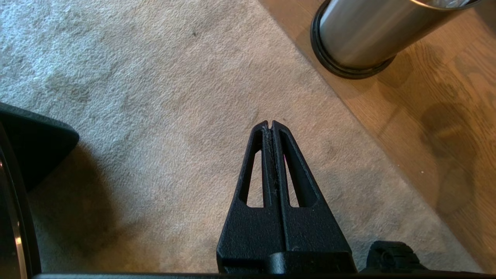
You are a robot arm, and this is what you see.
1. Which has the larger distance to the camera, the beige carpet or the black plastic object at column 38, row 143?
The beige carpet.
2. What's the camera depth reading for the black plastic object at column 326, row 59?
0.64 metres.
